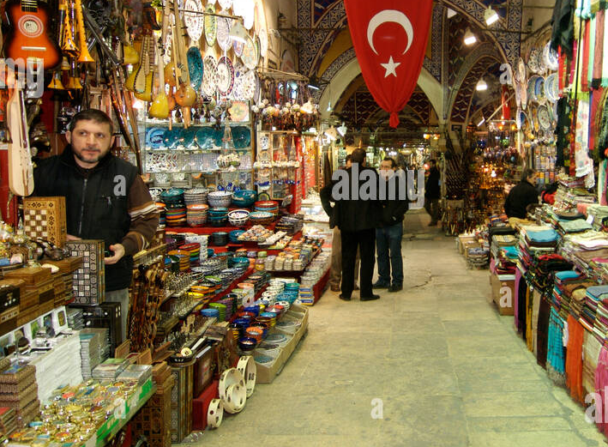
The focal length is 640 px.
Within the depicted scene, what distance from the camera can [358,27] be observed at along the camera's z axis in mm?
6992

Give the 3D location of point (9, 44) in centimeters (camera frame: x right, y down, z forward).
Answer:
(-114, -70, 266)

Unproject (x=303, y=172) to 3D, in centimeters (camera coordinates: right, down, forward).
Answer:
(1, -84, 1071)

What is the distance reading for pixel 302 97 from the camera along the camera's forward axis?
11.0 metres

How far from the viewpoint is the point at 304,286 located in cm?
678

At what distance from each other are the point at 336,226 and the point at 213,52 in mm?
2219

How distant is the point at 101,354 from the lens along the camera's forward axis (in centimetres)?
292

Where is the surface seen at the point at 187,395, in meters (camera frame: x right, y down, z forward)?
(-0.62, 0.93, 3.55)

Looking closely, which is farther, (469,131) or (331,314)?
(469,131)

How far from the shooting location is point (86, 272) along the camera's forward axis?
2843 mm

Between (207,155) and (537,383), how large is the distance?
420 centimetres

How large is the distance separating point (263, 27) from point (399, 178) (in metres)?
3.32

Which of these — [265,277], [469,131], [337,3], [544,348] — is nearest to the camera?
[544,348]

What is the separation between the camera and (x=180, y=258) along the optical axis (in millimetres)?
5086

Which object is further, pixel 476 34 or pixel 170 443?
pixel 476 34

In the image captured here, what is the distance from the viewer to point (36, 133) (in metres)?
2.99

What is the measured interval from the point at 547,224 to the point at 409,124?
1785cm

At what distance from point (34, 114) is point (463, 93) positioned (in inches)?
543

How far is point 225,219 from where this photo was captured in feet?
21.5

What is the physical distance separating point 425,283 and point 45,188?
577 centimetres

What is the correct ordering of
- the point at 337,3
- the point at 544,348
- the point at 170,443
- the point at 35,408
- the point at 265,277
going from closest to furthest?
the point at 35,408
the point at 170,443
the point at 544,348
the point at 265,277
the point at 337,3

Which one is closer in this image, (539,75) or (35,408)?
(35,408)

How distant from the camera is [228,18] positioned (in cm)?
656
